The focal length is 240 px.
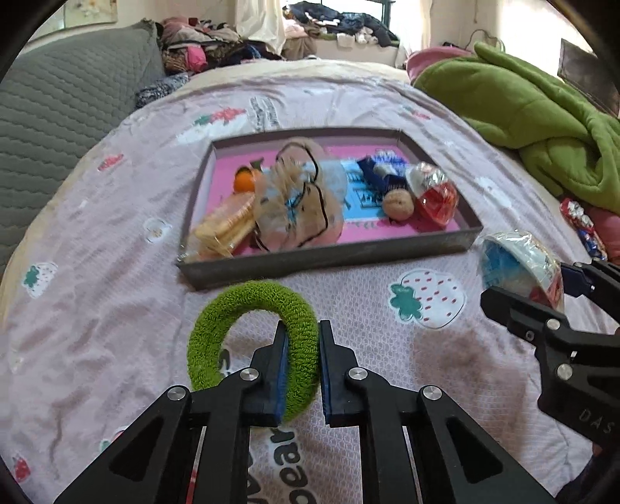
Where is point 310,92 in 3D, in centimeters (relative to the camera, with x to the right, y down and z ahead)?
(1.1, -44.9, 50.1)

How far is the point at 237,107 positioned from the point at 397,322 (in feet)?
1.773

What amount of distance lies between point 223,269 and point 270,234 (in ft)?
0.165

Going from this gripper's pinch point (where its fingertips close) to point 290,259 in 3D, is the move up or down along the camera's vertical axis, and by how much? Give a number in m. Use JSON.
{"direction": "up", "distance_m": 0.040}

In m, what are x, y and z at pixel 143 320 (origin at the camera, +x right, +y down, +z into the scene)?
(-0.141, 0.047, 0.169)

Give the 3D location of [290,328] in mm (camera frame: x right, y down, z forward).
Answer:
(-7, 28, 107)

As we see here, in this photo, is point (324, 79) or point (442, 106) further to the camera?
point (324, 79)

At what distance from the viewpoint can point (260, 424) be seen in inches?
2.60

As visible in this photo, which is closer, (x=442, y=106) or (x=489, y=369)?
(x=489, y=369)

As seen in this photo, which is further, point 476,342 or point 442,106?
point 442,106

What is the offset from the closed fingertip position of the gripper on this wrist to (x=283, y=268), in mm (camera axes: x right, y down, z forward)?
(-18, -33, 64)

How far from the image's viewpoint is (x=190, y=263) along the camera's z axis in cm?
17.6

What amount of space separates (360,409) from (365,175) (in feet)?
0.889

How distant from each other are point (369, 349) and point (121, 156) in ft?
1.857

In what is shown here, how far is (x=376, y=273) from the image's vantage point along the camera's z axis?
7.87 inches

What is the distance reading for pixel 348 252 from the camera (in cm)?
19.3

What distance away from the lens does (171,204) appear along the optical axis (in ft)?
0.834

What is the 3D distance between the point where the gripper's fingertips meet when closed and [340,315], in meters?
0.052

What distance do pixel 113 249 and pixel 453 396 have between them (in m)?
0.359

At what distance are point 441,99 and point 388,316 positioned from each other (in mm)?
737

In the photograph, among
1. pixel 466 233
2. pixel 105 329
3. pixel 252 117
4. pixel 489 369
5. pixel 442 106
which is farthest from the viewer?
pixel 442 106

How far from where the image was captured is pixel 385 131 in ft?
1.062

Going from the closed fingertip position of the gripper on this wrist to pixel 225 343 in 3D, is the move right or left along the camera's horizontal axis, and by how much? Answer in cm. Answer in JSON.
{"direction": "left", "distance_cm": 6.0}

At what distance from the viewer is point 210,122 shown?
399mm

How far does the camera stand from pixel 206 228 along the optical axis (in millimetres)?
182

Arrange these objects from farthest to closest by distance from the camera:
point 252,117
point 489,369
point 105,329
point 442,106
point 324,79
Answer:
point 324,79, point 442,106, point 252,117, point 105,329, point 489,369

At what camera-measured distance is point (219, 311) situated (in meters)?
0.122
